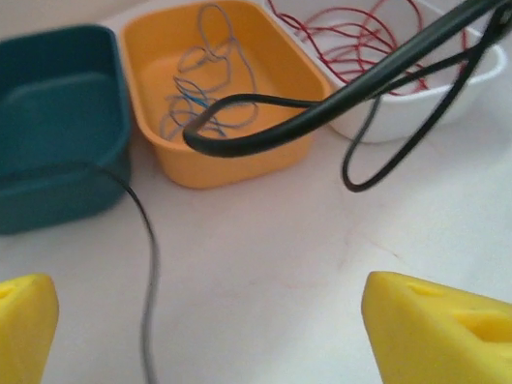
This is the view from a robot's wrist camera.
**Left/right offset of the orange bin near (x=156, y=40) with respect to the end effector, in centimeters?**
6.1 centimetres left

**How far to the side of the end effector does the teal bin near (x=35, y=122) lie, in centimeters?**
18.9 centimetres left

**Robot self-check: advance 20 centimetres in gripper direction; still short of the orange bin near (x=156, y=40)? (Y/N)**
Y

